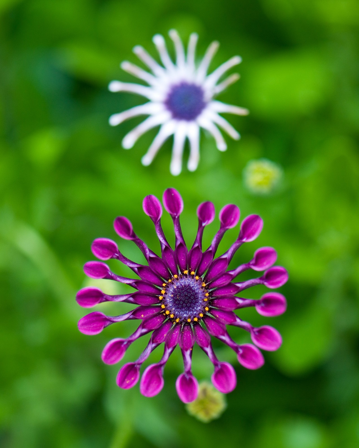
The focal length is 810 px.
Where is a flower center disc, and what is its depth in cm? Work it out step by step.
Position in the image: (185, 298)
Opposite edges: (183, 321), (186, 276)
Span in pixels = √((186 − 183)² + (321 − 276)²) = 45 px
Real span ≈ 1.3 cm
Depth = focal length × real span ÷ span in pixels = 810 × 1.3 ÷ 45 = 23.4 cm
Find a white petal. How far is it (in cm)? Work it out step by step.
Position in the image: (136, 112)
Opposite edges: (108, 120), (162, 104)
Span in pixels = √((162 − 108)² + (120 − 104)²) = 56 px
Real span ≈ 1.9 cm
Depth = focal length × real span ÷ span in pixels = 810 × 1.9 ÷ 56 = 27.5 cm
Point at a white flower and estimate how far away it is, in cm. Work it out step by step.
Position in the image: (178, 99)
Opposite edges: (176, 31), (177, 174)
Span in pixels = √((177 − 176)² + (174 − 31)²) = 143 px
Real span ≈ 5.2 cm
Depth = focal length × real span ÷ span in pixels = 810 × 5.2 ÷ 143 = 29.5 cm
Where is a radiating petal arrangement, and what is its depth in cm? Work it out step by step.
Position in the image: (185, 297)
Opposite edges: (81, 331), (281, 267)
Span in pixels = √((281 − 81)² + (331 − 267)²) = 210 px
Real span ≈ 5.9 cm
Depth = focal length × real span ÷ span in pixels = 810 × 5.9 ÷ 210 = 22.8 cm
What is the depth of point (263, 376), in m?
0.371
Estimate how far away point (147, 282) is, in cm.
23.5
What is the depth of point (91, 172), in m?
0.389
